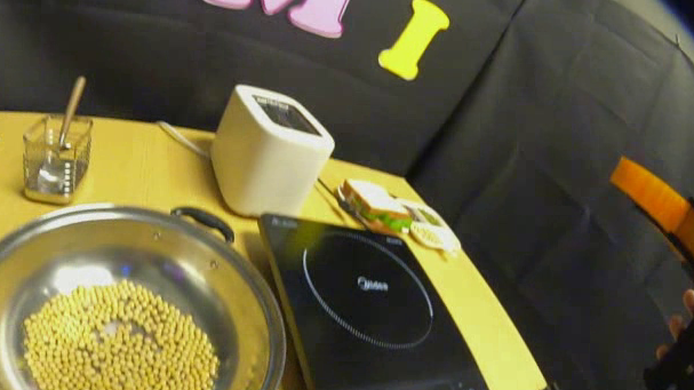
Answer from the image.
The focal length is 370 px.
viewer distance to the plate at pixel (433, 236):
74 centimetres
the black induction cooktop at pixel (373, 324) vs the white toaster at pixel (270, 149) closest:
the black induction cooktop
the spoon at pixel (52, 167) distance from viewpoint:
34 centimetres
